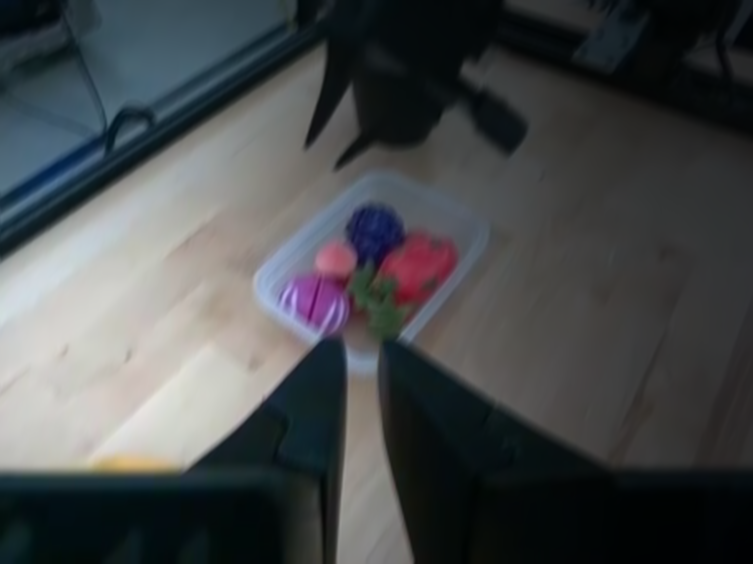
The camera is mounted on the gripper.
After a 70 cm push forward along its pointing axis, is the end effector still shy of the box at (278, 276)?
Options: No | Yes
No

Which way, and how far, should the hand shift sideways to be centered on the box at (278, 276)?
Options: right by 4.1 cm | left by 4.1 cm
left by 4.1 cm

